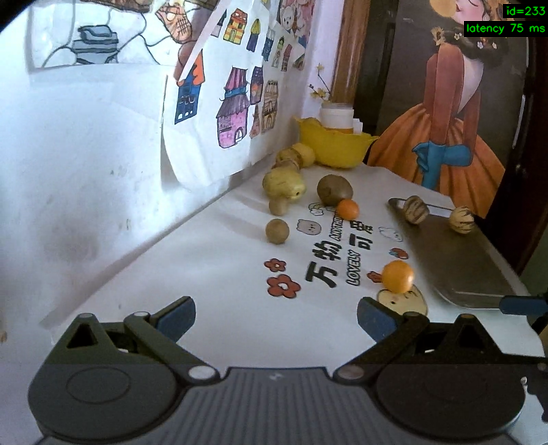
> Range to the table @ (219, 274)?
225 mm.
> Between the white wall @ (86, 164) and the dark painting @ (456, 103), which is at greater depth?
The dark painting.
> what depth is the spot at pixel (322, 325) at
194 mm.
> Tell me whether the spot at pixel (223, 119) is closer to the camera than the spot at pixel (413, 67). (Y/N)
Y.
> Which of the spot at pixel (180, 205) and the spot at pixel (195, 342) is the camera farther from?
The spot at pixel (180, 205).
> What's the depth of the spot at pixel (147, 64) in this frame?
152 mm.
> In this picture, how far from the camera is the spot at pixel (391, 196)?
509 mm.
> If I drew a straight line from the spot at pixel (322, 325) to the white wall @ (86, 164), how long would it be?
220 mm.
